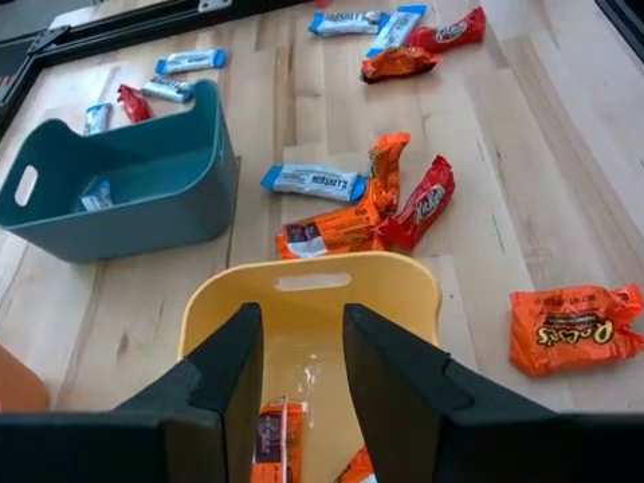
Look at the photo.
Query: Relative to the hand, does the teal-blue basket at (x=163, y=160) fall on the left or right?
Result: Left.
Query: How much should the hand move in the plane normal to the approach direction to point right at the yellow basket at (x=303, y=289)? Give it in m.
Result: Right: 0.014 m, down: 0.063 m.
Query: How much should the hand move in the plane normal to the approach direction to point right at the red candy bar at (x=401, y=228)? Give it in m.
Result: Right: 0.091 m, down: 0.043 m.
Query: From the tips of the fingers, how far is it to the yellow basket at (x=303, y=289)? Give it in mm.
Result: 163 mm.
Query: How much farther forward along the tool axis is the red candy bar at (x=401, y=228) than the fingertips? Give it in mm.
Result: 210 mm.
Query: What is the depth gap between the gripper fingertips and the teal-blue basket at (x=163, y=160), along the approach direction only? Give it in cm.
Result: 36.2 cm.
